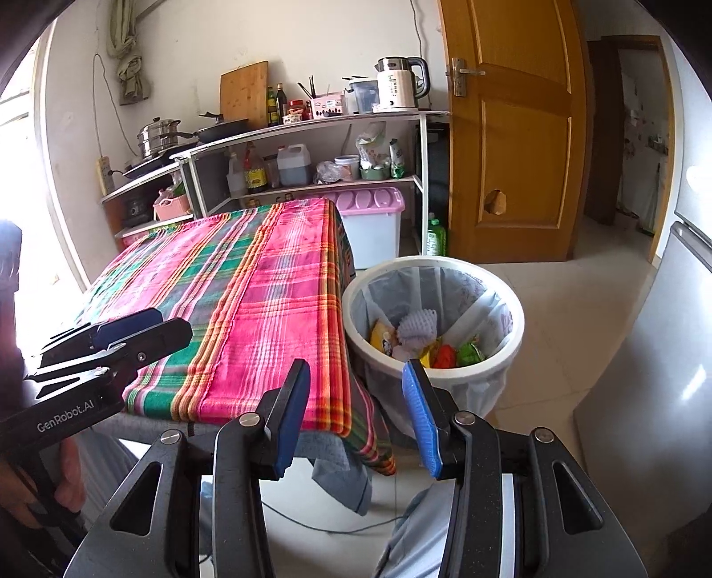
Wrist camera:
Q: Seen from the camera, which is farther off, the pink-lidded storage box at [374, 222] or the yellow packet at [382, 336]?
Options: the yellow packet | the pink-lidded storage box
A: the pink-lidded storage box
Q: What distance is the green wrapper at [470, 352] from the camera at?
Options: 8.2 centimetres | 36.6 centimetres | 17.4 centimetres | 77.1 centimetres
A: 36.6 centimetres
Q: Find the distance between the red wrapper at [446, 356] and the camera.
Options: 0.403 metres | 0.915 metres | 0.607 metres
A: 0.403 metres
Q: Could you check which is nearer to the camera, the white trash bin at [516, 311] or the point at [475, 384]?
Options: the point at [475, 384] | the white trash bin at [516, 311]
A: the point at [475, 384]
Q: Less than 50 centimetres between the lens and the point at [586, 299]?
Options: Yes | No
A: No
